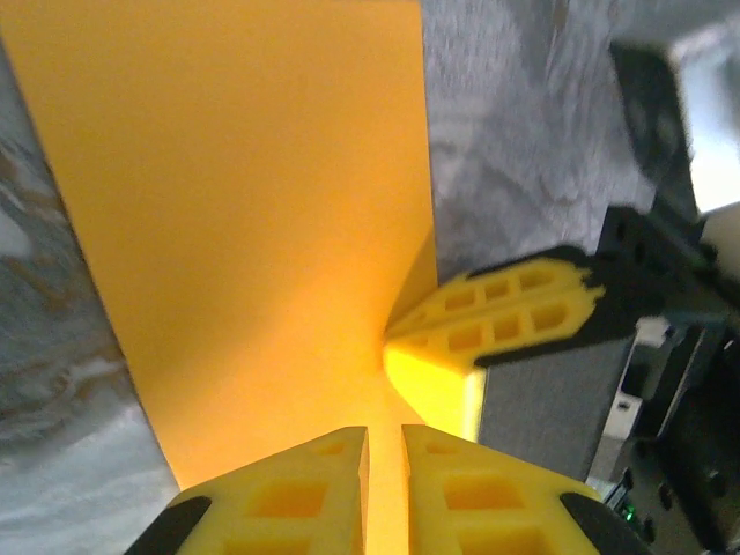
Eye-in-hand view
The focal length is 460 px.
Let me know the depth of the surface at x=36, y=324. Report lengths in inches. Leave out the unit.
3.2

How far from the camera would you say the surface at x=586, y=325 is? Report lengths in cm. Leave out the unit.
11.3

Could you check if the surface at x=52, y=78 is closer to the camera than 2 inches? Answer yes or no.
No.

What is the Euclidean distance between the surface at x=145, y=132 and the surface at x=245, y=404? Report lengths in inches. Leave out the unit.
2.7

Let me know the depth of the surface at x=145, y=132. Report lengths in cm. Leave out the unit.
8.7

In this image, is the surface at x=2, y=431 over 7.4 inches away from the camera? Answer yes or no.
No.

